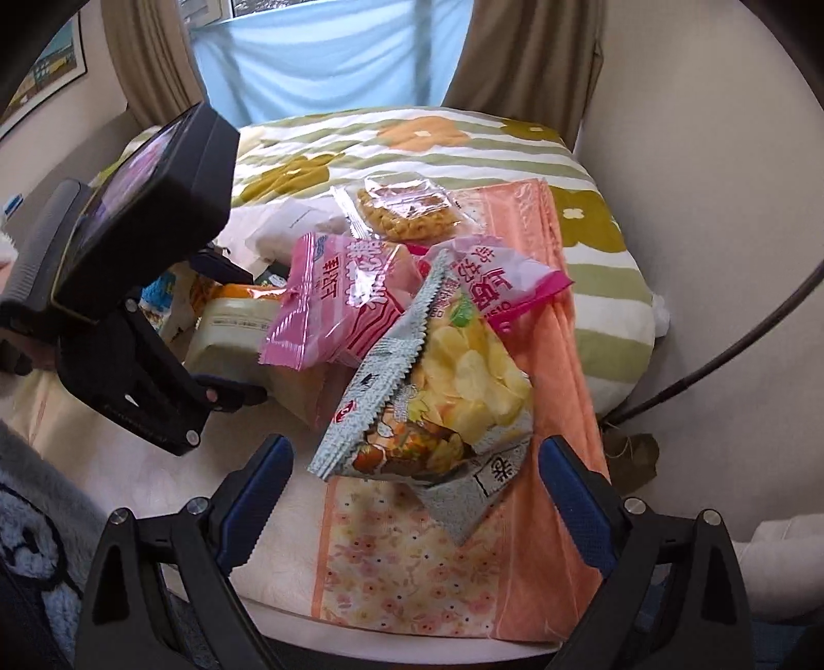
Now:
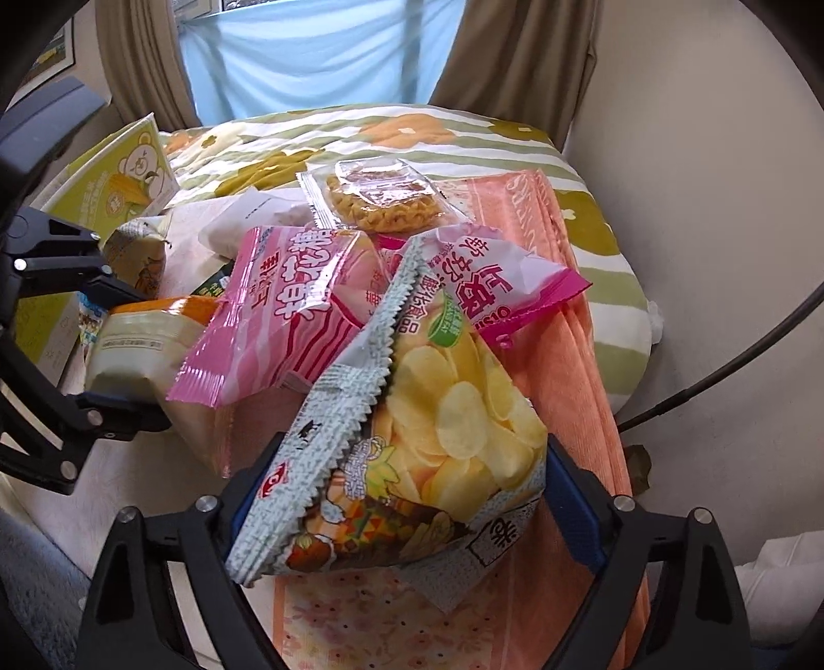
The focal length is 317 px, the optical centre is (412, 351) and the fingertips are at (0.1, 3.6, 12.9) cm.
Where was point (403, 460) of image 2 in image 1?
[432, 399]
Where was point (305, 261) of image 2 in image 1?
[363, 265]
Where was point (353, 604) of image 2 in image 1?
[385, 540]
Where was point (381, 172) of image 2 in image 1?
[404, 188]
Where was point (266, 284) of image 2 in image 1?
[331, 281]
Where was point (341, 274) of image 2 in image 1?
[389, 276]
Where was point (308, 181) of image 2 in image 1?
[341, 194]
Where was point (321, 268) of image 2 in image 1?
[377, 272]
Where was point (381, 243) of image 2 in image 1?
[410, 250]
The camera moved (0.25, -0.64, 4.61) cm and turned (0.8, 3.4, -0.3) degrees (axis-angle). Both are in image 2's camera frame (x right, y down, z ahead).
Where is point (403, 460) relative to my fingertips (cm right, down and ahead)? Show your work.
In image 1: (432, 399)
Lens distortion: small
Without the rotation = (432, 399) rotated by (-0.8, -3.4, 0.3) degrees = (413, 403)
Shift in y = 403 - 460 = -57 px
Pixels from centre = 403 - 351 = 52 px
Depth = (focal length * move down - pixels from centre * move ahead) / shift = (317 * (-0.64) - 52 * 4.61) / (-57) = (-202.88 - 239.72) / (-57) = -442.6 / (-57) = 7.8 cm
Right of the camera = (x - centre x) * depth / focal length = (403 - 412) * 7.8 / 317 = -0.2 cm
Down from the camera = (y - centre y) * depth / focal length = (460 - 351) * 7.8 / 317 = 2.7 cm
From the fingertips = (right, down, depth) - fingertips = (-0.2, 2.7, 7.8) - (0.1, 3.6, 12.9) = (-0.3, -0.9, -5.1) cm
Between the fingers? no
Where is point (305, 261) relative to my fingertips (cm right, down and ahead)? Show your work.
In image 1: (363, 265)
Lens distortion: too large to triangulate
Depth: about 12.1 cm
Right of the camera: about -4.4 cm
Down from the camera: about -3.7 cm
From the fingertips = (right, down, depth) - fingertips = (-4.4, -3.7, 12.1) - (0.1, 3.6, 12.9) = (-4.5, -7.3, -0.8) cm
Between the fingers? no
